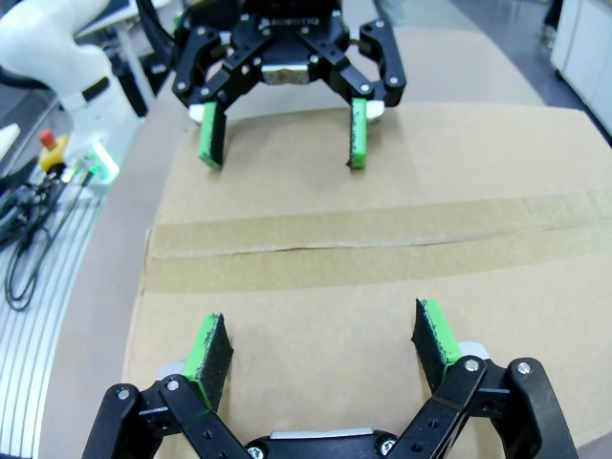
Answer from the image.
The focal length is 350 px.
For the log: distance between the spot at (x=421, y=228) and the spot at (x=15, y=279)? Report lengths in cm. 70 centimetres.
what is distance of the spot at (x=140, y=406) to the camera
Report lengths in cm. 9 centimetres.
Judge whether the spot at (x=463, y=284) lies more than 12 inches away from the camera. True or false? False.
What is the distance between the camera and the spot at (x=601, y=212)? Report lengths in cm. 17 centimetres.
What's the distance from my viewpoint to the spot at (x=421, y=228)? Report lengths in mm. 185 millimetres.
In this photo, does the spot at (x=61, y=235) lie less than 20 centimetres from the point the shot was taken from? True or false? False.
